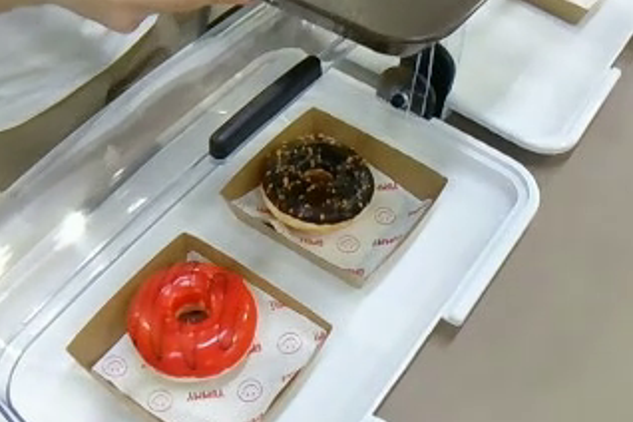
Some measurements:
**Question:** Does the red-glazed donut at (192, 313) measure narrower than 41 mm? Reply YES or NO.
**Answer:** NO

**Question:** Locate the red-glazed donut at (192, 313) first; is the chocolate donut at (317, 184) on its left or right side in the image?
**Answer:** Right

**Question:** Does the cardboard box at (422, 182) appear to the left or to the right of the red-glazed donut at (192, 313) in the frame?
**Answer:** Right

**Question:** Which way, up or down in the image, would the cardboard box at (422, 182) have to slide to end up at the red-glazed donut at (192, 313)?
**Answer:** Down

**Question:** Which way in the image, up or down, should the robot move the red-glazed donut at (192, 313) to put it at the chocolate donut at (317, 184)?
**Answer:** Up

